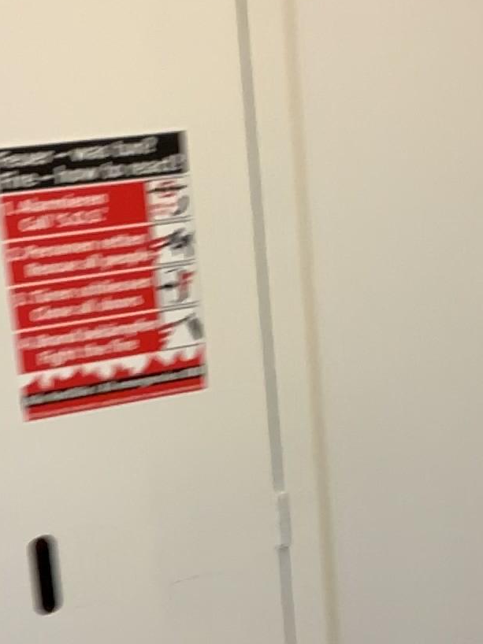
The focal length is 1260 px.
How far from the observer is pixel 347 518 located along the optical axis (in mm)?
1497

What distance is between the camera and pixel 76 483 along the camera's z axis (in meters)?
1.36

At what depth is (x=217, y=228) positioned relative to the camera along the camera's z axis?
136 centimetres

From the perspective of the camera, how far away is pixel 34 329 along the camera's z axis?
1313 mm

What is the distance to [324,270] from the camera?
1.43 m

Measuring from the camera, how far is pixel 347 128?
1.40 meters

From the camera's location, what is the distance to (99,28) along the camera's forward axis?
4.19 feet

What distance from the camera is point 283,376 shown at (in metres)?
1.42
